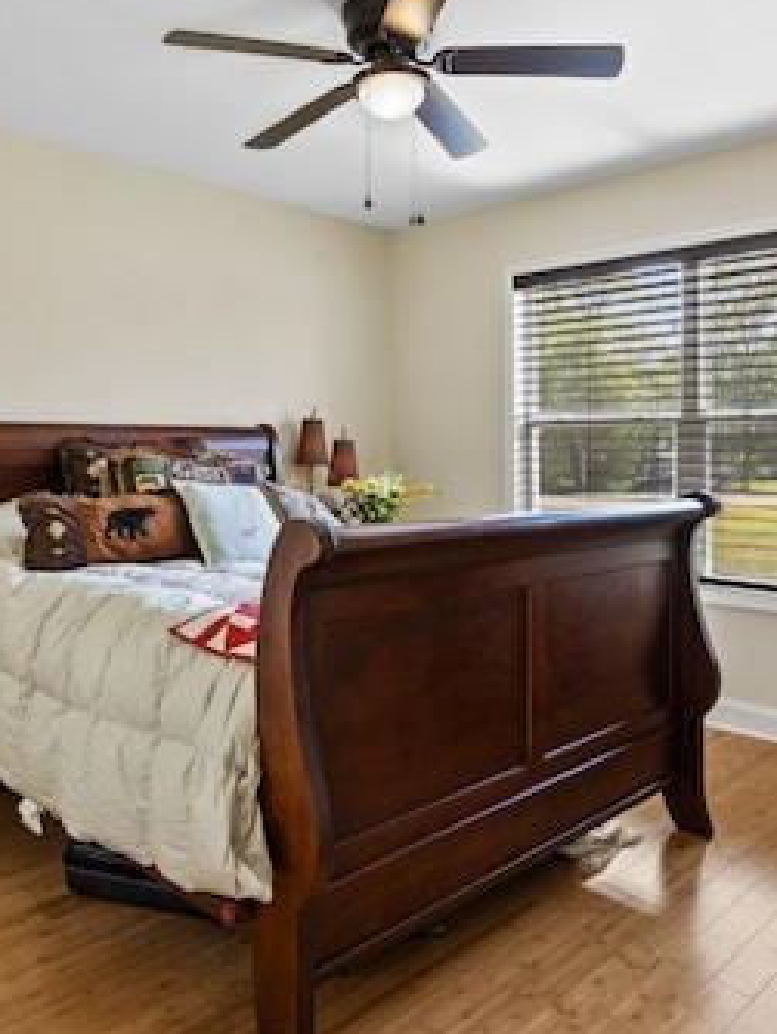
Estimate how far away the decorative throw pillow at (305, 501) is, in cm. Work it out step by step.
Endpoints: (260, 484), (341, 525)
True span: about 35.8 cm
Apparent span = sqrt((341 - 260)^2 + (525 - 484)^2) = 91 px
Focal length: about 870 px
Depth = focal length * true span / apparent span = 870 * 35.8 / 91 = 342.3 cm
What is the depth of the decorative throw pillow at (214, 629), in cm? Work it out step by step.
Endpoints: (170, 633), (258, 633)
True span: about 18.7 cm
Apparent span = 258 - 170 = 88 px
Depth = focal length * true span / apparent span = 870 * 18.7 / 88 = 184.9 cm
